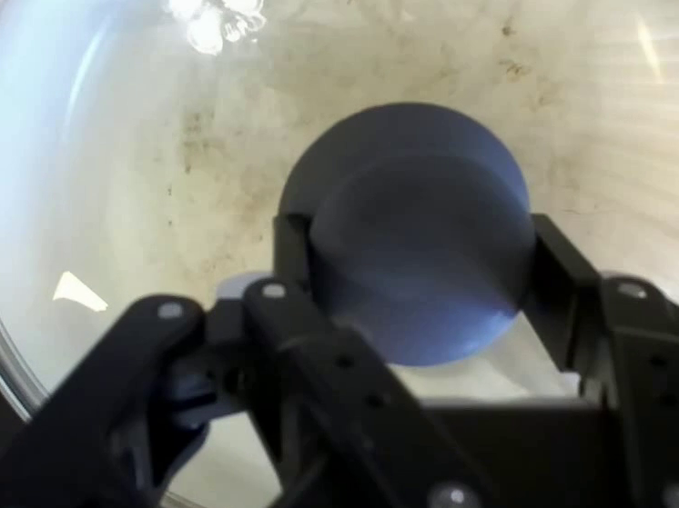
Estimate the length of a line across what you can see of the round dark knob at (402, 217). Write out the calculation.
Actual size ≈ 6.3 cm
Opposite edges: (311, 145), (519, 310)
Size in pixels = √((519 − 311)² + (310 − 145)²) = 265 px
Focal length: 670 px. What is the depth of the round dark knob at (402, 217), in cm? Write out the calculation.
Depth = focal length × actual size ÷ size in pixels = 670 × 6.3 ÷ 265 = 15.9 cm
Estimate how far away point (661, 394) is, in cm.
9.0
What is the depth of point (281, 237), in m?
0.150
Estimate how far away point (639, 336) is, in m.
0.104
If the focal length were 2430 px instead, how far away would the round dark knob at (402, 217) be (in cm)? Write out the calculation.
Depth = focal length × actual size ÷ size in pixels = 2430 × 6.3 ÷ 265 = 57.8 cm
